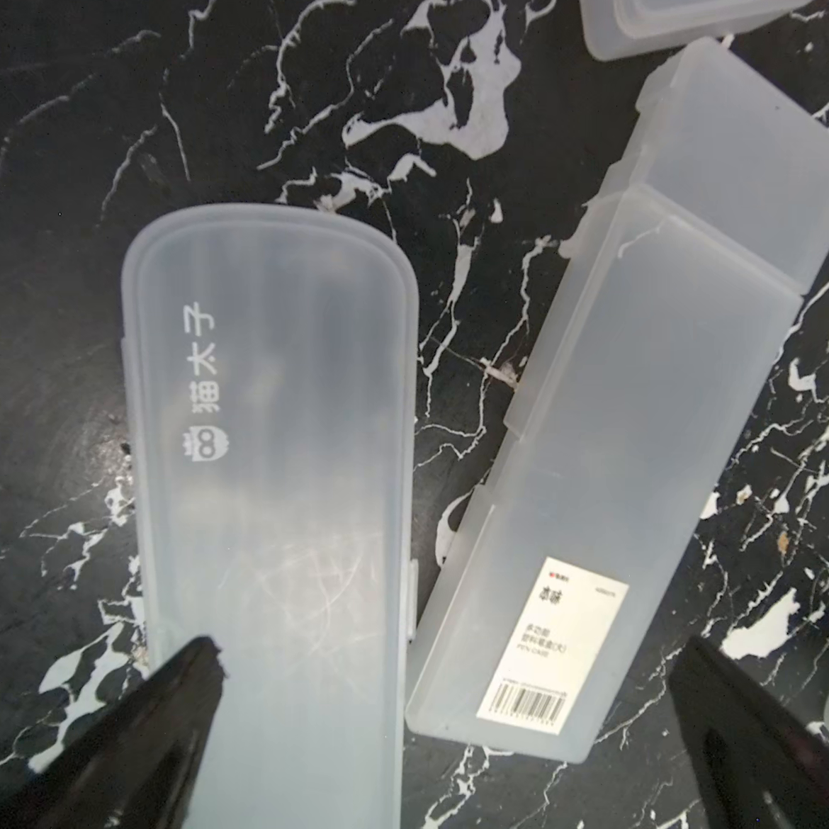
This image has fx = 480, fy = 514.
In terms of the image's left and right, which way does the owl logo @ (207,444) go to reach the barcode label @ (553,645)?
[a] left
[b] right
b
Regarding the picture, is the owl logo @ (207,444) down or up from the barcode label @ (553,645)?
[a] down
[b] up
b
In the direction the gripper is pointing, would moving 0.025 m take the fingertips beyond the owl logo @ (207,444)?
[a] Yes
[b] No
b
